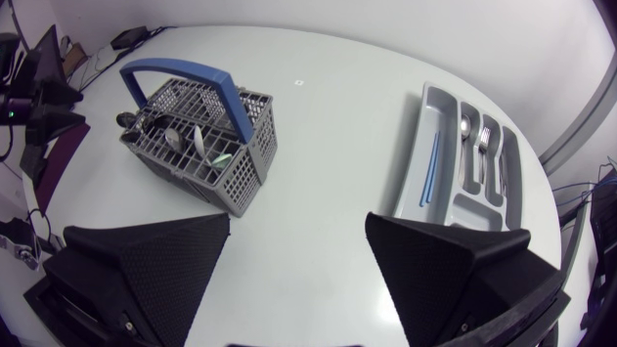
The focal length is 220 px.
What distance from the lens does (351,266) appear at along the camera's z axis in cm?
29.6

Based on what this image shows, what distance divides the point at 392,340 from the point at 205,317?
0.895 ft

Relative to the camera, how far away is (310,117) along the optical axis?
16.75 inches

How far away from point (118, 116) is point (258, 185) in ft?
0.836

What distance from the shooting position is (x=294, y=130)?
41.0 centimetres

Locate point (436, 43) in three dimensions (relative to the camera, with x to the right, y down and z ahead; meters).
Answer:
(0.382, -0.373, 0.490)

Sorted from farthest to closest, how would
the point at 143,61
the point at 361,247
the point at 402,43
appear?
the point at 402,43 > the point at 361,247 > the point at 143,61

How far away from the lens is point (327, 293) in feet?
0.912

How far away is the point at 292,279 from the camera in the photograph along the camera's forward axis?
0.288 m

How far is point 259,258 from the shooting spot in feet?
0.987

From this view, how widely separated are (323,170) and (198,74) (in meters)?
0.249

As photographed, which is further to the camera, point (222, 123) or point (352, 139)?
point (352, 139)

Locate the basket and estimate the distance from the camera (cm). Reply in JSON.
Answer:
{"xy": [197, 144], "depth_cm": 22.0}

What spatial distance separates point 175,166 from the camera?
23.2 centimetres

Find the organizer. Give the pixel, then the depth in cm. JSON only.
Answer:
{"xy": [465, 168], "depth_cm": 36.8}

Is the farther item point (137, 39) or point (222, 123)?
point (137, 39)

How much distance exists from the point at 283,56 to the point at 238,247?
48.1 cm

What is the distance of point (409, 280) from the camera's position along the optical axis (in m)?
0.068

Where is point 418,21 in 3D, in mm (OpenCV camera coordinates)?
(314, -418, 460)
